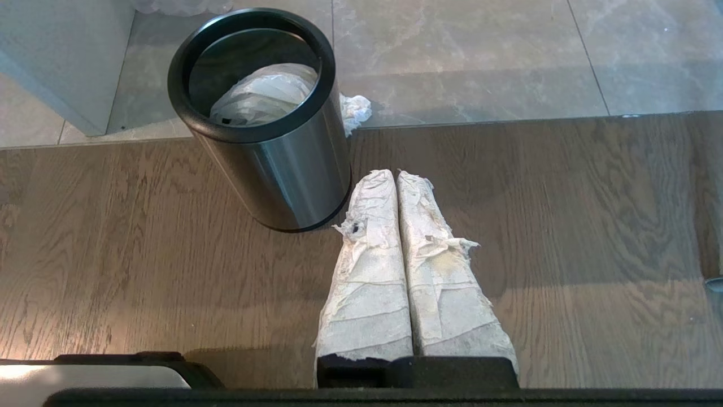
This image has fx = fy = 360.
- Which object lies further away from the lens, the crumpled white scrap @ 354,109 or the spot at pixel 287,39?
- That would be the crumpled white scrap @ 354,109.
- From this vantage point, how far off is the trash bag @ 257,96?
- Somewhere near 0.479 m.
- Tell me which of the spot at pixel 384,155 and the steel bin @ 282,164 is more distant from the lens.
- That would be the spot at pixel 384,155.
